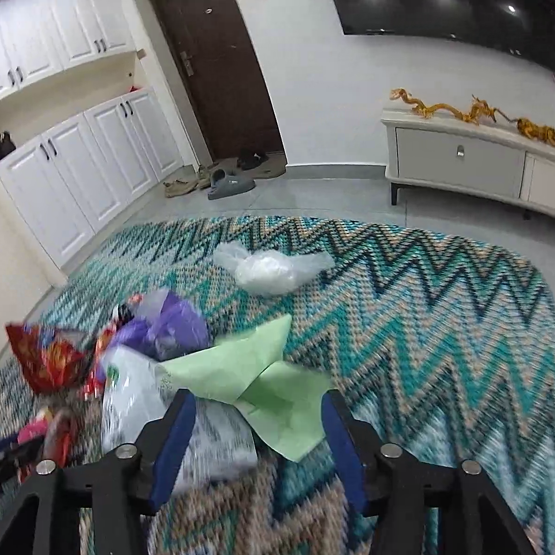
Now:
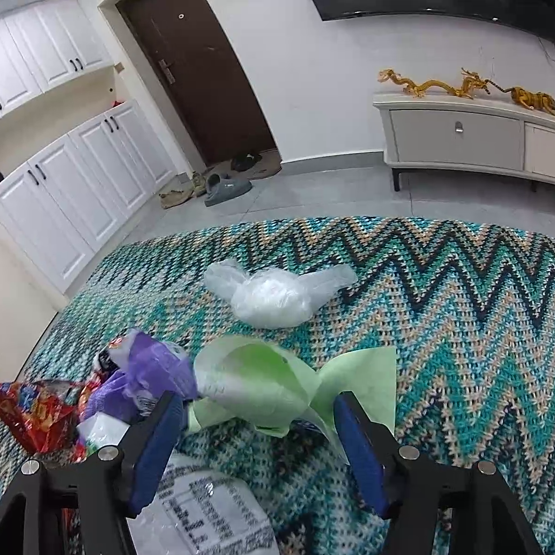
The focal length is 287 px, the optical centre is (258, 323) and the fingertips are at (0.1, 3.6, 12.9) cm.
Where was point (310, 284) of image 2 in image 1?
[298, 264]
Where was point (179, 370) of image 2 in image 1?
[198, 323]
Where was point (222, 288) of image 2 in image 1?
[228, 262]
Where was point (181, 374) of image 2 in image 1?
[199, 326]
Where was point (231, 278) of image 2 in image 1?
[236, 254]
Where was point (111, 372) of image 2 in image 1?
[126, 322]
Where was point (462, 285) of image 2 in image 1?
[419, 278]
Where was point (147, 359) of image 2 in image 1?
[176, 312]
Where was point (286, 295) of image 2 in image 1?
[279, 269]
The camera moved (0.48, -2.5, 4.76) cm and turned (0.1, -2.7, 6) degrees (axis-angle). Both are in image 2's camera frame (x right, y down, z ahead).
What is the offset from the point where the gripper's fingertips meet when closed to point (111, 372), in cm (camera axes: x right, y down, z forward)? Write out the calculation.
In image 1: (126, 322)
Lens distortion: too large to triangulate
Estimated depth ≈ 19.0 cm
Right of the camera ≈ -10.9 cm
Down from the camera ≈ 3.6 cm
Offset = (right, down, depth) − fingertips = (-10.9, 3.6, 19.0) − (0.1, 3.6, 12.9) = (-11.0, 0.0, 6.1) cm
Between the fingers? no
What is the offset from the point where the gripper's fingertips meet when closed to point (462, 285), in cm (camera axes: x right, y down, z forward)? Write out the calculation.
In image 1: (419, 278)
Lens distortion: too large to triangulate
Estimated depth ≈ 14.1 cm
Right of the camera ≈ 12.4 cm
Down from the camera ≈ -2.3 cm
Offset = (right, down, depth) − fingertips = (12.4, -2.3, 14.1) − (0.1, 3.6, 12.9) = (12.3, -5.9, 1.2) cm
Between the fingers? no
